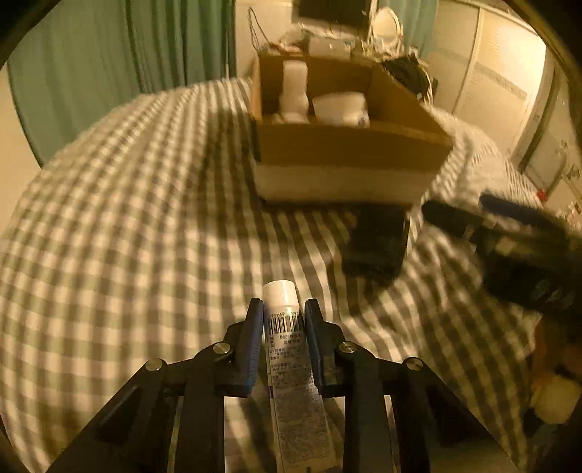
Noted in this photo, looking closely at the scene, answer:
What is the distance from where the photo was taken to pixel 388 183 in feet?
0.622

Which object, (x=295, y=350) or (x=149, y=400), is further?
(x=295, y=350)

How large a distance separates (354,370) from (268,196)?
170 millimetres

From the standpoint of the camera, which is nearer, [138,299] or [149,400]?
[149,400]

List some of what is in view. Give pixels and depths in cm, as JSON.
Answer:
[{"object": "cardboard box", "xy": [346, 160], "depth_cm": 16.6}, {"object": "white tube", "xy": [291, 360], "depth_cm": 10.1}]

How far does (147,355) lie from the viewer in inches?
3.85

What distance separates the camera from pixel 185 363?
0.074 metres

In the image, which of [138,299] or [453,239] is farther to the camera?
[453,239]

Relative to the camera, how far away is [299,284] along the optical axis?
17.4 centimetres

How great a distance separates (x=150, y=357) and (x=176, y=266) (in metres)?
0.067

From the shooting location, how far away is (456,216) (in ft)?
0.282

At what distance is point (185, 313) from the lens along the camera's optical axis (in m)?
0.131

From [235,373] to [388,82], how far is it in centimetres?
35.9

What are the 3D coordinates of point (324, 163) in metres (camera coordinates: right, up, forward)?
(0.034, 0.069, 0.169)

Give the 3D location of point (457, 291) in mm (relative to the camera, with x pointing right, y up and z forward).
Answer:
(160, -39, 155)

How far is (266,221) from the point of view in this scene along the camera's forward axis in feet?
0.698

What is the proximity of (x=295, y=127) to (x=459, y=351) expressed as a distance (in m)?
0.208

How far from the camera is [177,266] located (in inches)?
5.71
